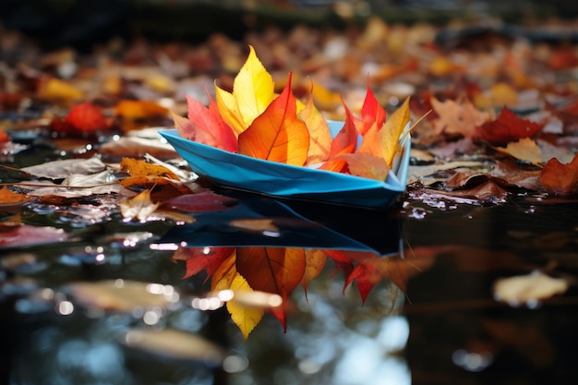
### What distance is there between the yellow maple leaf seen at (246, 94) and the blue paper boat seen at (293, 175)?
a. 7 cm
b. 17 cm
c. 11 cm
a

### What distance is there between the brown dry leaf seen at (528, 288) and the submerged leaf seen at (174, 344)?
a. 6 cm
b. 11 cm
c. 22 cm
c

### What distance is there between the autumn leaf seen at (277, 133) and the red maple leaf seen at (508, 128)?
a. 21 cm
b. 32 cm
b

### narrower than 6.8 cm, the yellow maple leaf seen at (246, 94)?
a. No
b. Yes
b

